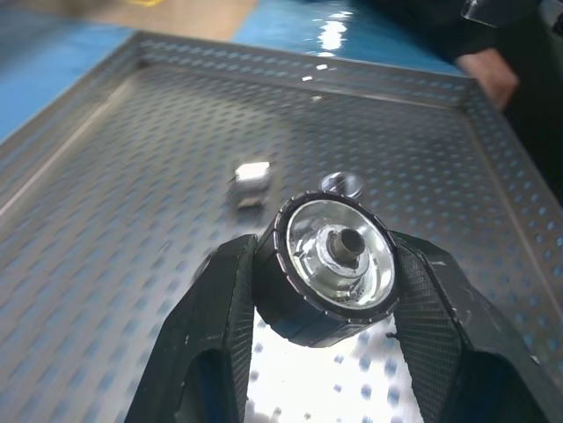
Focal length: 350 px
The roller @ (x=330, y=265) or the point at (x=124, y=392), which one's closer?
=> That would be the roller @ (x=330, y=265).
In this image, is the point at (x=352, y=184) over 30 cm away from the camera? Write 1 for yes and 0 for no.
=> 0
